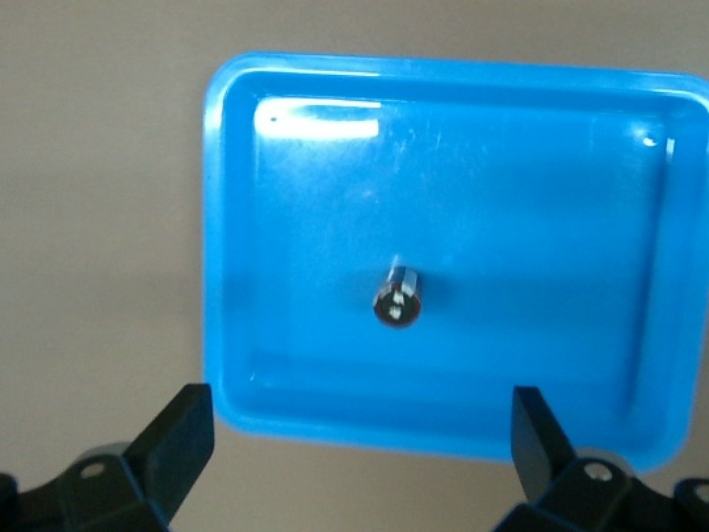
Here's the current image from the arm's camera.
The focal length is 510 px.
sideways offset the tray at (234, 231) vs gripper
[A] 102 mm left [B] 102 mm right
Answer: [A] 102 mm left
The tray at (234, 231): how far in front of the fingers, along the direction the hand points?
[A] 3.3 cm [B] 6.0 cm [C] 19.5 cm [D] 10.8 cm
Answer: [C] 19.5 cm
